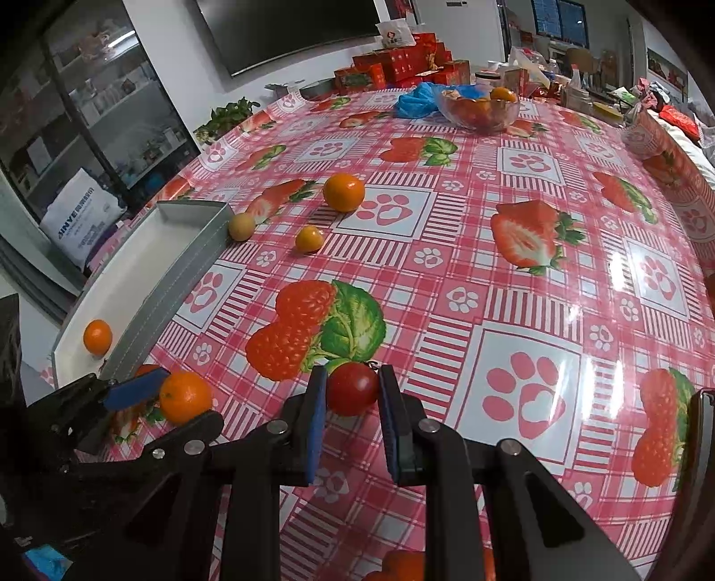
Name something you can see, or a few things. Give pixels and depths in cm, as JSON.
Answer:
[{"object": "red cherry tomato", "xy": [352, 388], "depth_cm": 11.0}, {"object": "blue bag", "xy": [414, 101], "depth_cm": 32.7}]

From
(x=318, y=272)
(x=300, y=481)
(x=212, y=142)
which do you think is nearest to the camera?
(x=300, y=481)

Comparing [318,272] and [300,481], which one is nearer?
[300,481]

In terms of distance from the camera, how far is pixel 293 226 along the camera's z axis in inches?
9.39

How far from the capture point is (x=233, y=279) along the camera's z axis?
0.220 m

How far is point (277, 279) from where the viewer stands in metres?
0.205

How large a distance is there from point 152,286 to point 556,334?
367 mm

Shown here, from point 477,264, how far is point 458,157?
0.518 ft

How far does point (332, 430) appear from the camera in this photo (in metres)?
0.132

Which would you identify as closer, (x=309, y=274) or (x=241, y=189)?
(x=309, y=274)

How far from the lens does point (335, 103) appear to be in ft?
1.575

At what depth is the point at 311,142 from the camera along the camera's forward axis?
0.360 meters

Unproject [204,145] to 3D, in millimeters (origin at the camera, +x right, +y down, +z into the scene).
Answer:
(-897, -985, 1301)

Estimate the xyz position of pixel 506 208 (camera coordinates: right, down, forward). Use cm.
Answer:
(12.7, -7.9, 18.8)

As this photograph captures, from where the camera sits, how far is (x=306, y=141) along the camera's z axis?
0.370m

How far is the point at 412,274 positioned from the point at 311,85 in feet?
7.331

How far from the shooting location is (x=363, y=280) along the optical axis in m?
0.182

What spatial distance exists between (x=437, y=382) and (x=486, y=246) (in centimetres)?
10.3
